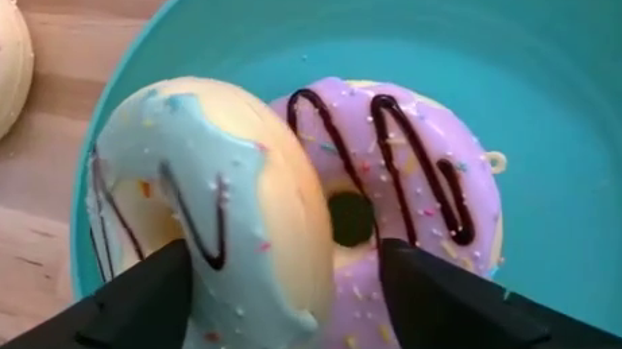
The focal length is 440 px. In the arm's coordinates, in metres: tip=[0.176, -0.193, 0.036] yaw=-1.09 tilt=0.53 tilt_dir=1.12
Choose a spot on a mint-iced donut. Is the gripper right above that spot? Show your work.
Mint-iced donut: pixel (215, 206)
Spot straight below the gripper: (293, 255)
Offset right in the image ≈ -0.012 m
Offset up in the image ≈ 0.012 m
Image right, in the arm's axes = (cos(yaw), sin(yaw)) = (cos(-1.09), sin(-1.09)) = (0.462, -0.887)
Image up, in the arm's axes = (-sin(yaw), cos(yaw)) = (0.887, 0.462)
Move = offset right × image right + offset up × image up = -0.012 × (0.462, -0.887) + 0.012 × (0.887, 0.462) = (0.005, 0.016) m
Goal = tip + move = (0.176, -0.193) + (0.005, 0.016) = (0.181, -0.177) m
Length of the move = √(0.005² + 0.016²) = 0.017 m
Lined up (within 0.02 m)? 0.017 < 0.02, so yes
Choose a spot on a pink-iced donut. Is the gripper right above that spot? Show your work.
Pink-iced donut: pixel (420, 179)
Spot straight below the gripper: (293, 255)
Offset right in the image ≈ 0.029 m
Offset up in the image ≈ 0.019 m
Image right, in the arm's axes = (cos(yaw), sin(yaw)) = (cos(-1.09), sin(-1.09)) = (0.462, -0.887)
Image up, in the arm's axes = (-sin(yaw), cos(yaw)) = (0.887, 0.462)
Move = offset right × image right + offset up × image up = 0.029 × (0.462, -0.887) + 0.019 × (0.887, 0.462) = (0.030, -0.017) m
Goal = tip + move = (0.176, -0.193) + (0.030, -0.017) = (0.206, -0.210) m
Length of the move = √(0.030² + (-0.017)²) = 0.034 m
Lined up (within 0.02 m)? 0.034 ≥ 0.02, so no
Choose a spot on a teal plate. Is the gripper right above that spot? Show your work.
Teal plate: pixel (567, 97)
Spot straight below the gripper: (293, 255)
Offset right in the image ≈ 0.072 m
Offset up in the image ≈ 0.045 m
Image right, in the arm's axes = (cos(yaw), sin(yaw)) = (cos(-1.09), sin(-1.09)) = (0.462, -0.887)
Image up, in the arm's axes = (-sin(yaw), cos(yaw)) = (0.887, 0.462)
Move = offset right × image right + offset up × image up = 0.072 × (0.462, -0.887) + 0.045 × (0.887, 0.462) = (0.073, -0.043) m
Goal = tip + move = (0.176, -0.193) + (0.073, -0.043) = (0.249, -0.236) m
Length of the move = √(0.073² + (-0.043)²) = 0.085 m
Lined up (within 0.02 m)? 0.085 ≥ 0.02, so no
